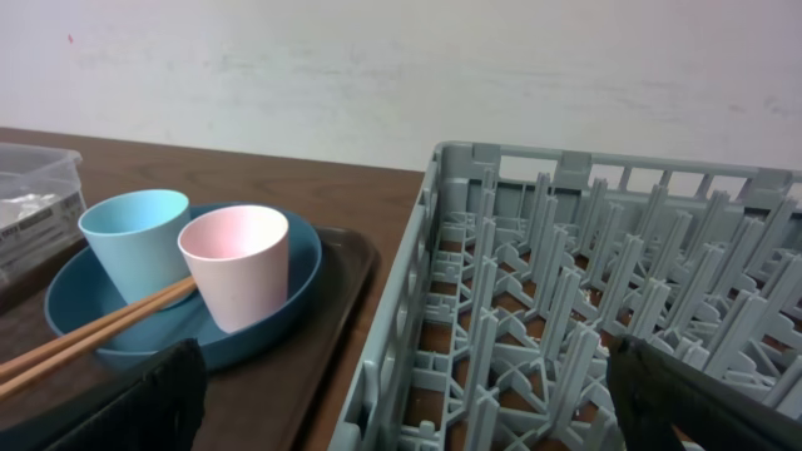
(1) Gripper's trailing side when heading for the light-blue cup at (148,261), camera view: right or left?
Solution: Right
(2) If you had to point to where the pale-pink cup at (232,242) is, would you point left or right of centre?
Solution: Left
(3) To tow the light-blue cup at (148,261) further from the centre of the photo, which side of it should the rope be tied to, left or right?
Solution: Left
